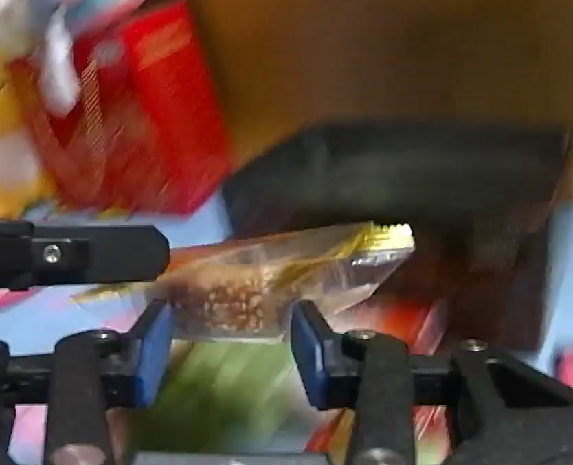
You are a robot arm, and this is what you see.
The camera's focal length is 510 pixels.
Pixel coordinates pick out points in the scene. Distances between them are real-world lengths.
How distant is the point at (310, 27) from the point at (41, 341)? -> 371 millimeters.
Depth-wise, which is further back, the point at (494, 341) or the point at (305, 137)? -> The point at (305, 137).
closest to cam between the point at (41, 341) and the point at (310, 27)? -> The point at (41, 341).
the depth at the point at (561, 132)? -> 324 millimeters.
Depth of the point at (435, 56) from the viewer? -> 415 millimeters.
Distance, the point at (435, 56) to the point at (494, 341)? -> 253 millimeters.
